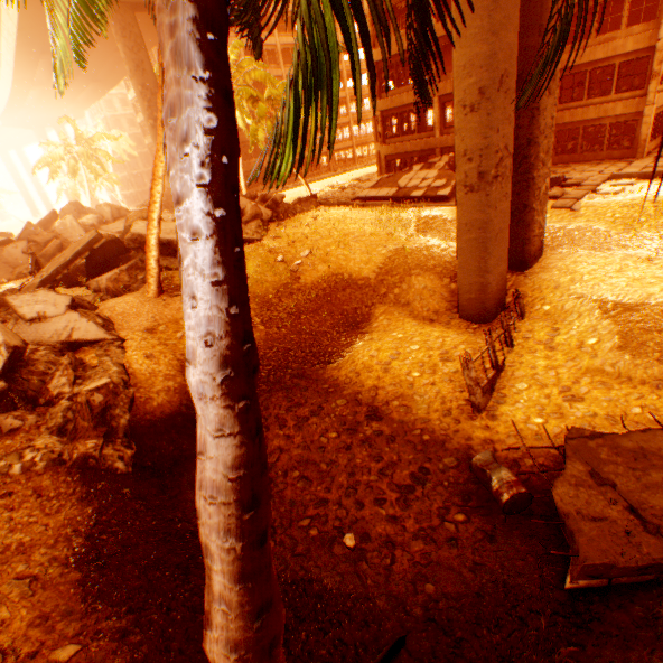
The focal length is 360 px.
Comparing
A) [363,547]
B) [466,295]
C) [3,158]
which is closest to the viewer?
[363,547]

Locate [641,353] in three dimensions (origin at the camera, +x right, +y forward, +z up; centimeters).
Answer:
(755, 893, -53)

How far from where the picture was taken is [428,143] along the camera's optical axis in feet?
81.4

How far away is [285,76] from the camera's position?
41.8 m

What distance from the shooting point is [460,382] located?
1012 cm

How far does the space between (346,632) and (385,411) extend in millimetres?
5082

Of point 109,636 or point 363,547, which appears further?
point 363,547

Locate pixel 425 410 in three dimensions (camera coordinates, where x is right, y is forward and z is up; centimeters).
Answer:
(240, 931, -203)

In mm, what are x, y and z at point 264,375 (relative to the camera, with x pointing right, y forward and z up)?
(-2090, 11153, -1375)

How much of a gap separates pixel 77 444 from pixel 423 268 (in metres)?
12.6

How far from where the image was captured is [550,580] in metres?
5.08

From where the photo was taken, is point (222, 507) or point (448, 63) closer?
point (222, 507)

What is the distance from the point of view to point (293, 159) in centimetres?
215

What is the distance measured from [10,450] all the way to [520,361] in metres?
12.3

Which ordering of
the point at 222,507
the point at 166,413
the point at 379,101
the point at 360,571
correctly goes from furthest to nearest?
the point at 379,101 > the point at 166,413 > the point at 360,571 > the point at 222,507

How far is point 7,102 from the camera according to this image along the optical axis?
42.9m

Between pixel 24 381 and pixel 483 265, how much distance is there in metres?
12.7

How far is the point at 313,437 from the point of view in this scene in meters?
8.76

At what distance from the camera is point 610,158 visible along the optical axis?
22.3 meters

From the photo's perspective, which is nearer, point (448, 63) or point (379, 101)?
point (379, 101)

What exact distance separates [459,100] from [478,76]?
2.16 feet

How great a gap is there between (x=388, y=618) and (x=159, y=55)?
35.1 feet

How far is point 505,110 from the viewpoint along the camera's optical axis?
31.3 ft
